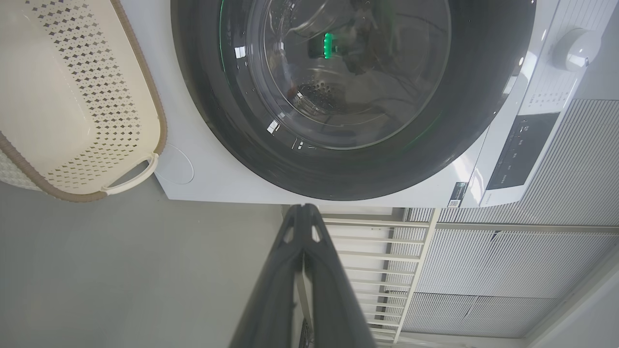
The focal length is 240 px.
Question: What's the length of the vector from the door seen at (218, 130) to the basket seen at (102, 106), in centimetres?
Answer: 21.3

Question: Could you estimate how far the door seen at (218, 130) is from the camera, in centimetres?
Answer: 38.0

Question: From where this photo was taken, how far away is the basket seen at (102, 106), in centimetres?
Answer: 39.0

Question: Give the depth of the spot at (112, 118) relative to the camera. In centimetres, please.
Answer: 39.9

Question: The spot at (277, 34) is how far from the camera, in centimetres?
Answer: 36.3

